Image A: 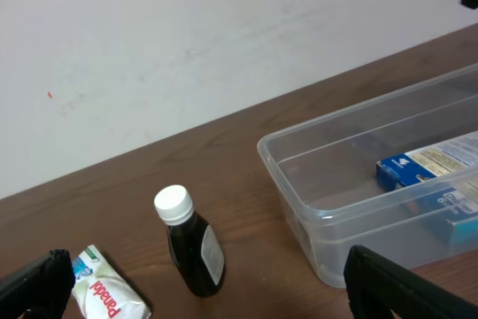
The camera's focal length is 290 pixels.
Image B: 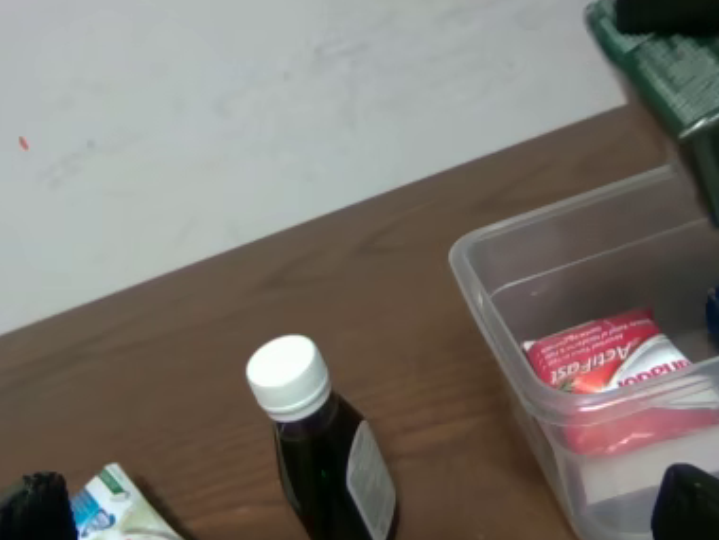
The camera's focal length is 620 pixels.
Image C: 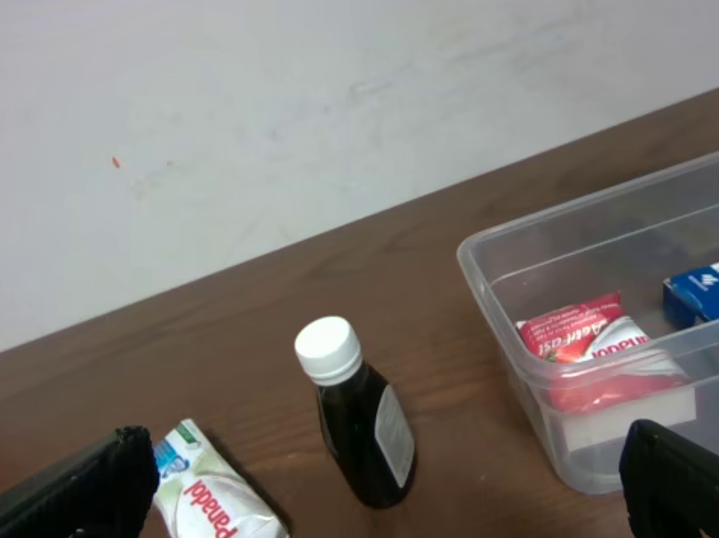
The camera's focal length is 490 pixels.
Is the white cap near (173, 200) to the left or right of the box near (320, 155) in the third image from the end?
Left.
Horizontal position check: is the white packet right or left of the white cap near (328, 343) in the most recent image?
Left.
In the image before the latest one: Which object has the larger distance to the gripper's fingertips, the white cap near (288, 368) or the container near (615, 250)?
The container.
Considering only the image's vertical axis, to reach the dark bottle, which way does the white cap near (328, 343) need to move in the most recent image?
Down.
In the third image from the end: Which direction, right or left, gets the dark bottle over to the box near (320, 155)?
Right.
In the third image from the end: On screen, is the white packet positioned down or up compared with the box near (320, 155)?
Down.
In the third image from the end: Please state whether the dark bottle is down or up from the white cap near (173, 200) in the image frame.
Down.
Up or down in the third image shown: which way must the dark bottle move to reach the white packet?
Down.
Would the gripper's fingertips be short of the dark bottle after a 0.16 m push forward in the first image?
No.
